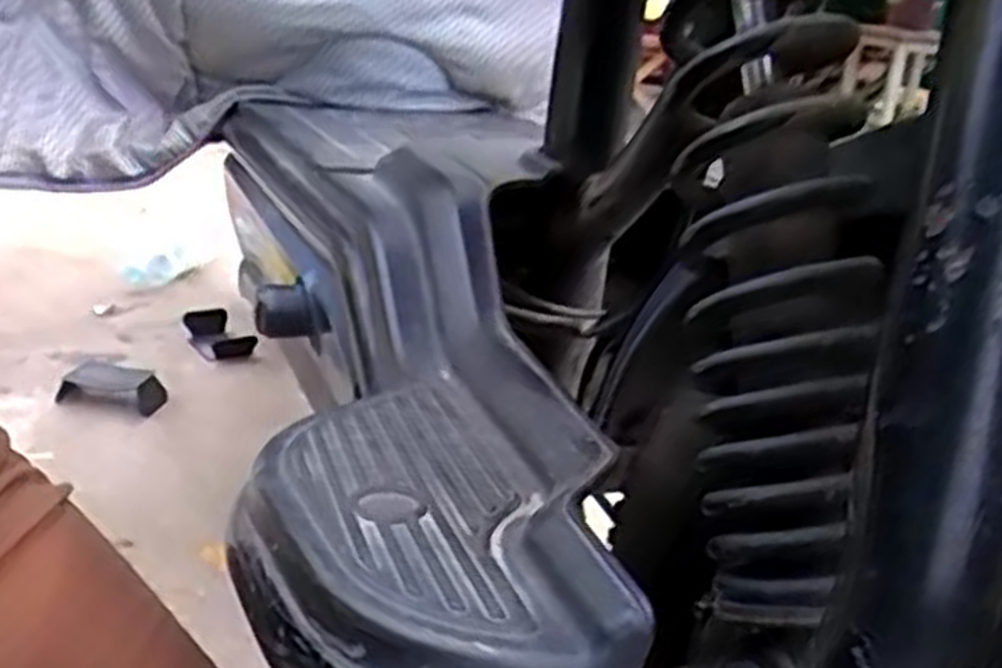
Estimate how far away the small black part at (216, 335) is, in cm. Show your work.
Endpoints: (188, 311), (246, 360)
True size ≈ 9.2 cm
Size in pixels = √((246 - 188)² + (360 - 311)²) = 76 px
Focal length ≈ 1020 px
Distance from the camera = focal length · true size / size in pixels = 1020 · 9.2 / 76 = 123.5 cm
